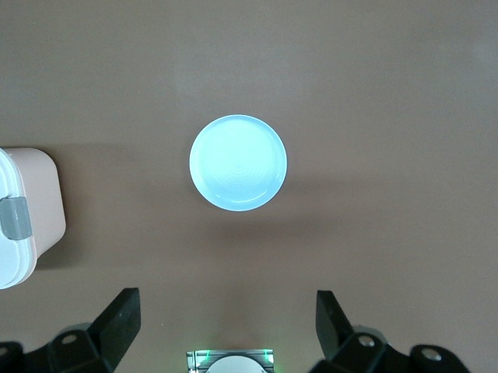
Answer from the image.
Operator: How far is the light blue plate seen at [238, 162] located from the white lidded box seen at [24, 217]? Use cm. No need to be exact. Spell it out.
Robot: thirty-six centimetres
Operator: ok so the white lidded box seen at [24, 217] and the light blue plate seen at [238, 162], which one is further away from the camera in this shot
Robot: the light blue plate
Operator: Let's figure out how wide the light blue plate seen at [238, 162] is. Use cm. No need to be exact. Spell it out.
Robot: nineteen centimetres
